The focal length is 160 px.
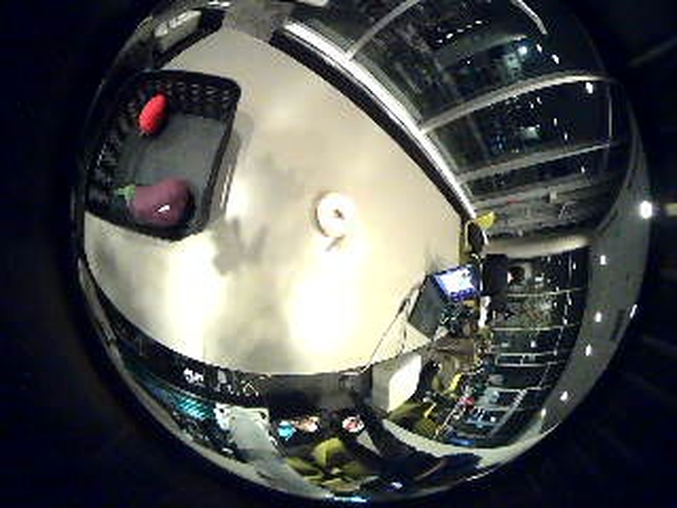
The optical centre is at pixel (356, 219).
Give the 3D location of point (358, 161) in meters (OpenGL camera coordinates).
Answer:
(-0.002, 0.179, -0.541)

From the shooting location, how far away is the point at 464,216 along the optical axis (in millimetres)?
3365

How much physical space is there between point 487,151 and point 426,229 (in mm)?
2665

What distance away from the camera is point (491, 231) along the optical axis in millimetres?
3916

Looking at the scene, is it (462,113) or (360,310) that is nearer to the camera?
(360,310)

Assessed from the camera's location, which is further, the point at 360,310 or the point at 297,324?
the point at 360,310

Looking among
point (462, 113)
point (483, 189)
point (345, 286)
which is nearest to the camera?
point (345, 286)

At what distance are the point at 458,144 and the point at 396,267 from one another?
2.869m

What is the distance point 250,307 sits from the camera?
0.891 ft

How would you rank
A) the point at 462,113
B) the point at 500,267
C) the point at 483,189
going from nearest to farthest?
the point at 500,267 < the point at 462,113 < the point at 483,189

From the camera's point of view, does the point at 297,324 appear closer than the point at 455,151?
Yes

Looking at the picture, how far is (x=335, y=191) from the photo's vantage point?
463mm

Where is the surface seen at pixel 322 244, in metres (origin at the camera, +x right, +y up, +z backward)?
(-0.097, -0.084, -0.413)

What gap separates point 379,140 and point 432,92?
1.996 metres

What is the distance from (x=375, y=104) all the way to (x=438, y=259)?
151.5 cm

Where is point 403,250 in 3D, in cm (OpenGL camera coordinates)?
(18.1, -15.6, -63.3)

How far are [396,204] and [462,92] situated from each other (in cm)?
196.8

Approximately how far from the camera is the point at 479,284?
0.679 m

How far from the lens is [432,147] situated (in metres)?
2.007

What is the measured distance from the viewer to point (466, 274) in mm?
650

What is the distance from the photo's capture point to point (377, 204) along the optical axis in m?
0.571

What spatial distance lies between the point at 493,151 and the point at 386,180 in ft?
9.436

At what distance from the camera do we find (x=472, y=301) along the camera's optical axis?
253.8 cm
